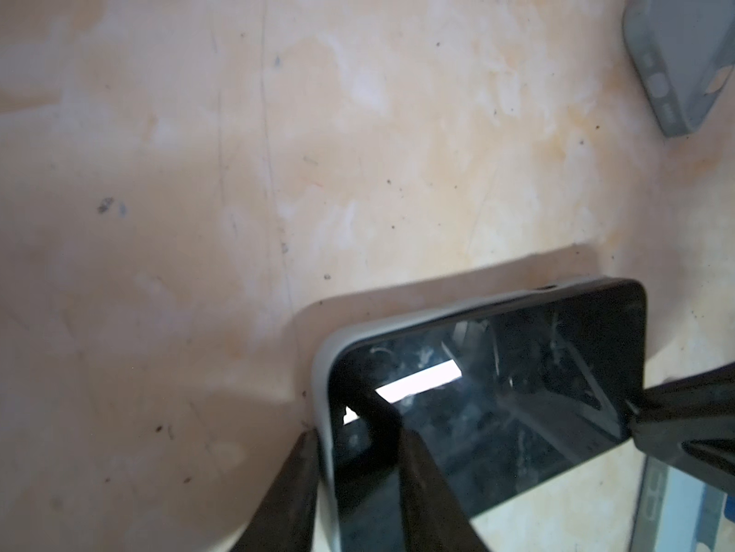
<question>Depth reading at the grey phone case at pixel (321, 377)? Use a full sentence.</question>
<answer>From the lens, the grey phone case at pixel (321, 377) is about 8.8 centimetres away.</answer>
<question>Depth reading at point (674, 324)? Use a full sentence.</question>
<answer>From the lens, point (674, 324) is about 19.0 centimetres away.</answer>
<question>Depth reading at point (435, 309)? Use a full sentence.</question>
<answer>From the lens, point (435, 309) is about 11.3 centimetres away.</answer>
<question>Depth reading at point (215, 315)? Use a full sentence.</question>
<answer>From the lens, point (215, 315) is about 8.5 centimetres away.</answer>
